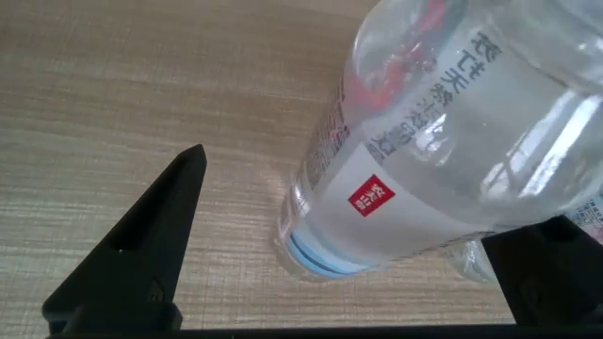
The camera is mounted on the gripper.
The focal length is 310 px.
- Where along the depth axis is the surface at (436,316), counting from the camera? Give it in inches. Return JSON.
- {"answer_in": 7.9}
- Which one is closer to the lens, the surface at (43,171) or the tabletop at pixel (141,76), in this image? Return JSON.
- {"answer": "surface at (43,171)"}
- Does the surface at (567,294) or the surface at (289,170) sit farther from the camera? Return JSON.
- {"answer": "surface at (289,170)"}
- Please tell me the depth of the surface at (168,50) as seen from the camera. Give it in inches. Return JSON.
- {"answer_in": 9.4}
- Does the camera see the surface at (36,241) from a shorter distance than the surface at (545,252)? Return JSON.
- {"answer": false}
- Can you measure the tabletop at pixel (141,76) to the surface at (567,294)? Give it in inches. Return JSON.
- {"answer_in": 10.0}
- Measure how far the surface at (43,171) and the surface at (545,252) are from each other. Give it in inches. Return JSON.
- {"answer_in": 9.5}
- Length of the straight line joining the surface at (289,170) and the surface at (168,50)? Give it in inches. Return JSON.
- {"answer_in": 5.4}
